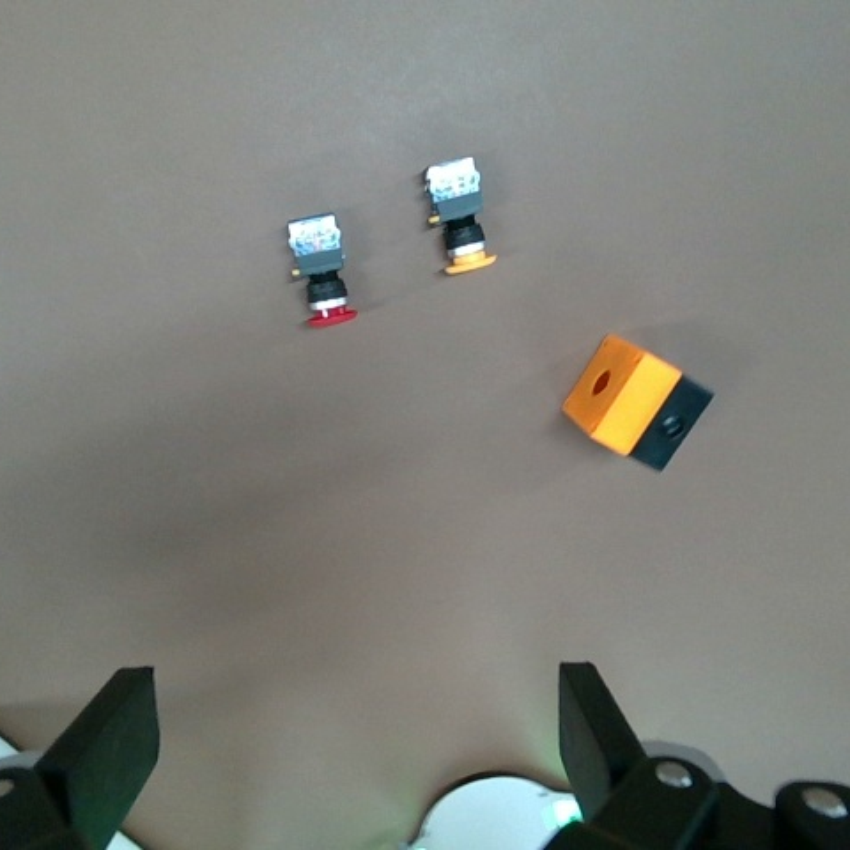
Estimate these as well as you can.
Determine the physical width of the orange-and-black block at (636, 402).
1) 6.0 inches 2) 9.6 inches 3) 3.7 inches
3)
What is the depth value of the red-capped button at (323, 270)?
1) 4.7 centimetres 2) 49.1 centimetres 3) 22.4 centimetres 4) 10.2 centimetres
2)
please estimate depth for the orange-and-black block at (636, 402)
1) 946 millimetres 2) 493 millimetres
2)
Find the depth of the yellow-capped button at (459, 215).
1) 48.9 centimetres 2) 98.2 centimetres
1)
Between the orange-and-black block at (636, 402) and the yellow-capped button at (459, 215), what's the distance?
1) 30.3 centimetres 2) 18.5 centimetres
2)
